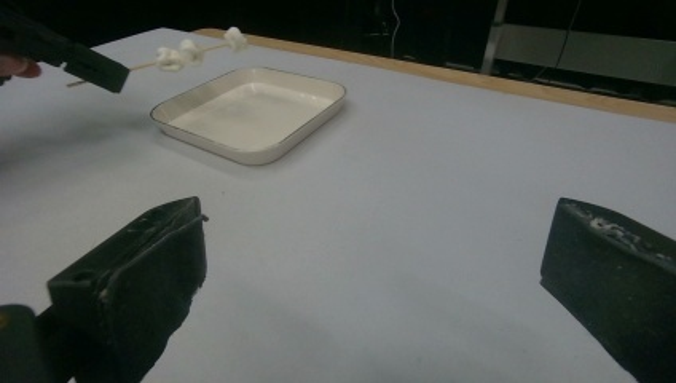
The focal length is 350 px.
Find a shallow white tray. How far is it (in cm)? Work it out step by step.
Pixel: (249, 114)
Endpoints: (152, 116), (332, 116)
Apparent size = 332 - 152 = 180 px
Actual size ~ 17.0 cm
Distance = focal length * actual size / apparent size = 350 * 17.0 / 180 = 33.1 cm
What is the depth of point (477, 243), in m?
0.212
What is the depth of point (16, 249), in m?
0.218
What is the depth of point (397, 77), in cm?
42.3
